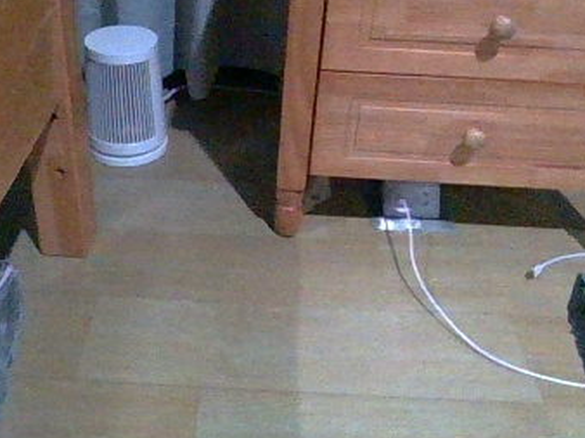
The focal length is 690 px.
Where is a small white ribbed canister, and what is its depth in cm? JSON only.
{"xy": [127, 130], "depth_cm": 108.1}
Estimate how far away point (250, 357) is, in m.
0.785
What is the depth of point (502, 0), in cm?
75.5
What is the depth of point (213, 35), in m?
1.198
